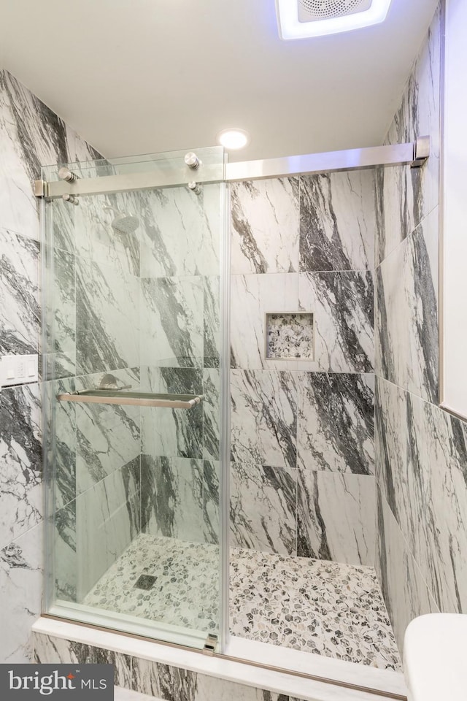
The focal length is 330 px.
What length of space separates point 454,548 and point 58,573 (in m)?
1.49

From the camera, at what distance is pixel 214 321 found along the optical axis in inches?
48.3

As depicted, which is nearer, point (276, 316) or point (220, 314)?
point (220, 314)

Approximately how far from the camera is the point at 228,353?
126 centimetres

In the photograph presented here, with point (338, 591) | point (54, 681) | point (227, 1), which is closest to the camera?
point (227, 1)

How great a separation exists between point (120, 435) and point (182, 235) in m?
0.84

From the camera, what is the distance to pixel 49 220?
1.38m

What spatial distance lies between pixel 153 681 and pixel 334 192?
2.39 metres

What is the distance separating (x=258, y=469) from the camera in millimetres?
2029

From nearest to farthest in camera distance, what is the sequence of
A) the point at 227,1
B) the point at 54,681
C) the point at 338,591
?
the point at 227,1, the point at 54,681, the point at 338,591

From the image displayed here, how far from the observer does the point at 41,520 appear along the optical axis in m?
1.36

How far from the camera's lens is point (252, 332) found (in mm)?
2031

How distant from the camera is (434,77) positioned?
39.8 inches

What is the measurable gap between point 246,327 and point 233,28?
1328 mm

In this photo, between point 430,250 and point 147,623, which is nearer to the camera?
point 430,250

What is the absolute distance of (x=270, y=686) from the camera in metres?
1.08

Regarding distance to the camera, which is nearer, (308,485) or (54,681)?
(54,681)

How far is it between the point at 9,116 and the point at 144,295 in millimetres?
804

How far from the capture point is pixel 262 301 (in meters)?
2.01

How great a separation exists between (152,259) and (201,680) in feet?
4.94

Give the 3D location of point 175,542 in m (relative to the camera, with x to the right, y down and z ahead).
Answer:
(-0.23, 0.75, 1.29)

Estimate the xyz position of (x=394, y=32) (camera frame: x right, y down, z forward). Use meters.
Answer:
(0.52, -1.03, 1.07)

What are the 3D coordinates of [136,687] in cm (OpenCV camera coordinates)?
(-35, 123, 121)
